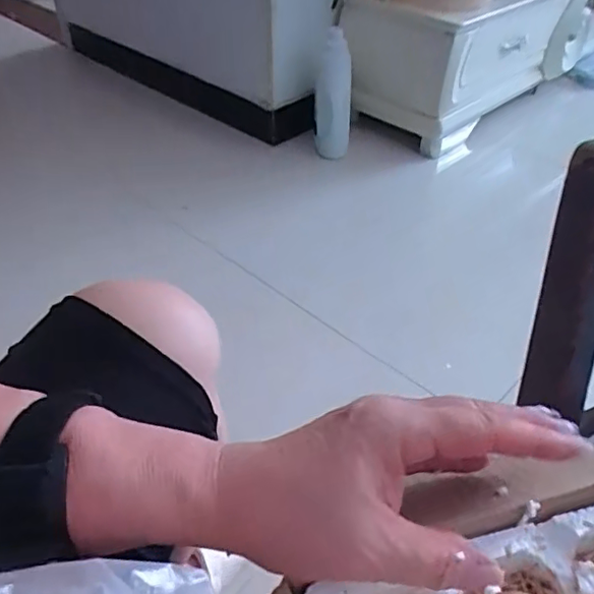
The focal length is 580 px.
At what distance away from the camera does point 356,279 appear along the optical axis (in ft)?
5.16

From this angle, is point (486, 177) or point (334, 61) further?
point (486, 177)

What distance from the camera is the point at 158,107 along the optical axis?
140.9 centimetres

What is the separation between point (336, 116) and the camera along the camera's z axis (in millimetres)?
1261

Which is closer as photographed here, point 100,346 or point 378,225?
point 100,346

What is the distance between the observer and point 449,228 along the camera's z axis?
173.3 centimetres

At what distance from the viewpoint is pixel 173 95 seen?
4.821 feet

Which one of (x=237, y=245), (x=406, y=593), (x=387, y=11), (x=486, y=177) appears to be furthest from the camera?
(x=486, y=177)

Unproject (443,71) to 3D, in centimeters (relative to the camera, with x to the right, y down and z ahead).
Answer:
(32.1, -49.2, 127.2)

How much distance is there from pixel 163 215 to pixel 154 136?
193mm

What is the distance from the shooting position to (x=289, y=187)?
4.376ft

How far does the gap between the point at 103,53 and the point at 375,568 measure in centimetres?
169.5

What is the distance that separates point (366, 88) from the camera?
1273 mm

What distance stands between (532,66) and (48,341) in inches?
54.89

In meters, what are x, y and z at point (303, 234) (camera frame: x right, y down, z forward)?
(0.016, -0.152, 1.416)

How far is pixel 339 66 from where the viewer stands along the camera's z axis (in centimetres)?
121.8

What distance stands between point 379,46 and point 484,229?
2.693 ft

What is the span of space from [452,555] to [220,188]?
46.48 inches

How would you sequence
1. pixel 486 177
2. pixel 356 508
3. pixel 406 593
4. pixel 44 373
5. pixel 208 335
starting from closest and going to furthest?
pixel 356 508 < pixel 406 593 < pixel 44 373 < pixel 208 335 < pixel 486 177

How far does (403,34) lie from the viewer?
1220mm

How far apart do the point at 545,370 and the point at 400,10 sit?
1015 mm

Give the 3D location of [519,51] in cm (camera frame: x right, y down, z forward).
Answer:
(50.2, -55.4, 131.5)

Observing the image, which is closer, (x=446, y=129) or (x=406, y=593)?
(x=406, y=593)
